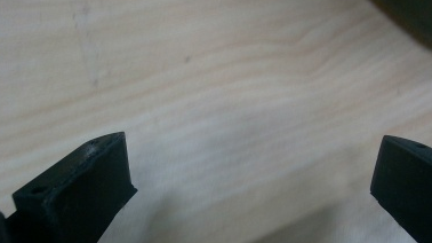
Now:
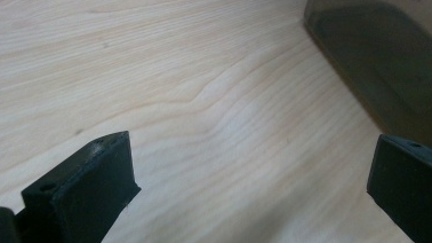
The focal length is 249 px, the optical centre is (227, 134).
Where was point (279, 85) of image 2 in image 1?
[391, 37]
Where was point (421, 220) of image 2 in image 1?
on the gripper
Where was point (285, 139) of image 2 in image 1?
[395, 90]
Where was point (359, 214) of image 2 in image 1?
out of view
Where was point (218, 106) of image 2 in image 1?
[322, 50]
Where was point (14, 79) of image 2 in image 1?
[137, 12]
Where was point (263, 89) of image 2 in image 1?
[373, 40]
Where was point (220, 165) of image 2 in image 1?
[321, 105]
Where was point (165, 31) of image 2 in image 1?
out of view
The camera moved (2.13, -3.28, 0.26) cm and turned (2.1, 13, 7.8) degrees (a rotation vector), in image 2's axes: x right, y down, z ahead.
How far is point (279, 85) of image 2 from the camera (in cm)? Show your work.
In image 1: (391, 37)
Lens distortion: small
Without the rotation = (391, 37) rotated by (-2.1, -13, -7.8) degrees = (306, 42)
Parallax in y = 42 - 85 = -43 px
Pixels from centre = 42 - 134 = -92 px
Depth = (focal length * move down - pixels from centre * move ahead) / parallax = (249 * (-3.28) - (-92) * 0.26) / (-43) = (-816.72 - (-23.92)) / (-43) = -792.8 / (-43) = 18.4 cm
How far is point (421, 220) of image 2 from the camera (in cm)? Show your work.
In image 1: it moves with the camera, so can't triangulate
Depth ≈ 7.2 cm
